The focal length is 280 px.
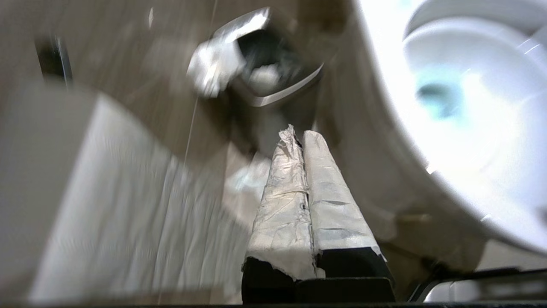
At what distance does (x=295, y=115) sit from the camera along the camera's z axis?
0.591 meters

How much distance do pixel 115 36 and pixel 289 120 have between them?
37.4 cm

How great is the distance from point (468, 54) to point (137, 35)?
570 mm

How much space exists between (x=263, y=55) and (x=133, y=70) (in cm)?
41.8

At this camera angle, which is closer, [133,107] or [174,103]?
[133,107]

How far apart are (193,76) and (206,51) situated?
3.31 inches

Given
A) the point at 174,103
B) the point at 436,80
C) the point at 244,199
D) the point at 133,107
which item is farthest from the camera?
the point at 244,199

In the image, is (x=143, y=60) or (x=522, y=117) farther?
(x=522, y=117)

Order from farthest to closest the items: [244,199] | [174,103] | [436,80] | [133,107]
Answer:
[244,199], [436,80], [174,103], [133,107]

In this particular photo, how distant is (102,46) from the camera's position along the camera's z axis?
26.1 cm

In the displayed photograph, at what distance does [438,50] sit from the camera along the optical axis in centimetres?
51.1

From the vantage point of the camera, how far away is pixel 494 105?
50.6 cm

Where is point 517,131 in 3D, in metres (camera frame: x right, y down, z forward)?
(0.417, -0.045, 0.469)

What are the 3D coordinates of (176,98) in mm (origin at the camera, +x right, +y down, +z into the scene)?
(-152, -93, 432)

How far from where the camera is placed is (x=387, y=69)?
15.06 inches

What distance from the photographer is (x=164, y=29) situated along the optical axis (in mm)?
378

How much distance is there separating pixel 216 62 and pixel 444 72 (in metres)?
0.453

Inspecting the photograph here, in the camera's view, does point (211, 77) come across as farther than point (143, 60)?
Yes

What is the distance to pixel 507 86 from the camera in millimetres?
495

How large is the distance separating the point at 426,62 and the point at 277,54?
33.0cm

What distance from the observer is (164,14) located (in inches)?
14.80

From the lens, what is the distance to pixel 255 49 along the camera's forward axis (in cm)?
65.5

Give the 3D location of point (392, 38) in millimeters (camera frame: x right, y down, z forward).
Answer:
(174, -175, 402)
